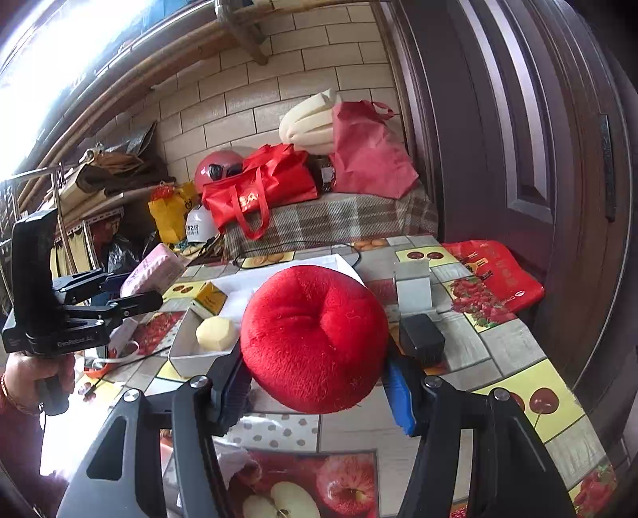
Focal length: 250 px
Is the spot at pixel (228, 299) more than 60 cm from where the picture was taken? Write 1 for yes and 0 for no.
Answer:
0
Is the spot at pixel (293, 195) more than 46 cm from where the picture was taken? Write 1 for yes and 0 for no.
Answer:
1
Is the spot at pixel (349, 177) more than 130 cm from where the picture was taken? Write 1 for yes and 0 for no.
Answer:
0
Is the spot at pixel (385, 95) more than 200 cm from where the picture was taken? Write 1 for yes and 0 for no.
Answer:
0
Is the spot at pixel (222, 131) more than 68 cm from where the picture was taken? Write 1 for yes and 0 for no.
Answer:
1
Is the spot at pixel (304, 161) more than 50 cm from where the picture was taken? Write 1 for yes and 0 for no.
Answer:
1
